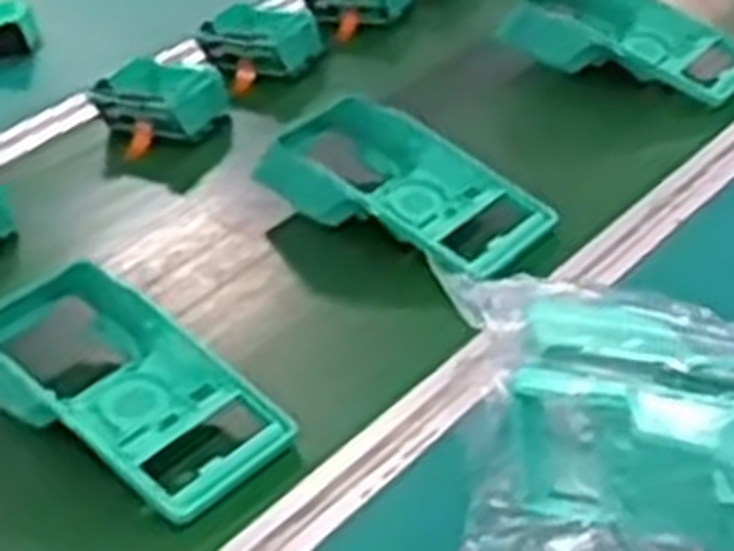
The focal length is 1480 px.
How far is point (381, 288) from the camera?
2.949 feet

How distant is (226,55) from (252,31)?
27 mm

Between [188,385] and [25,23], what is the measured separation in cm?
54.7

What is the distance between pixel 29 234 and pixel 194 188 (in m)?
0.114

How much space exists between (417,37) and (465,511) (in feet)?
2.022

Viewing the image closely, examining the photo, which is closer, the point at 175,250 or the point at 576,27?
the point at 175,250

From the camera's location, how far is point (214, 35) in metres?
1.132

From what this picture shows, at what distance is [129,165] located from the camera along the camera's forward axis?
1.046 metres

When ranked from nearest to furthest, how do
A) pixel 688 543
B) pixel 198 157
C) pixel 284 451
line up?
1. pixel 688 543
2. pixel 284 451
3. pixel 198 157

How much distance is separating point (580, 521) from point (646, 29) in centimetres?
51.5

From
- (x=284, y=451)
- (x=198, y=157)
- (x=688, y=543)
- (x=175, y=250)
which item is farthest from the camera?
(x=198, y=157)

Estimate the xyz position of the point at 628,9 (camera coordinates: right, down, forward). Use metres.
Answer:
(0.196, -0.200, 1.089)

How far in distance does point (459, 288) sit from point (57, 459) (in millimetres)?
234

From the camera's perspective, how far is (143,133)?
1.052m

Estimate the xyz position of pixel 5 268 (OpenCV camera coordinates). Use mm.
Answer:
(-226, -5, 964)

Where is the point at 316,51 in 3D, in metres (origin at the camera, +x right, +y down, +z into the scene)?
(-0.038, -0.172, 1.139)

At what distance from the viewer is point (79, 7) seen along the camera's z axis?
226.2 cm

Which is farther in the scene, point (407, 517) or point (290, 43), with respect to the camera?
point (290, 43)

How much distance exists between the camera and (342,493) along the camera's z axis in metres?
0.709

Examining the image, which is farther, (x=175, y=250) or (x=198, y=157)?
(x=198, y=157)

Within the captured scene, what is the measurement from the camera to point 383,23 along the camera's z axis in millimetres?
1188

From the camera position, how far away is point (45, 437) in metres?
0.787

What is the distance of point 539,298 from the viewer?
0.668 meters
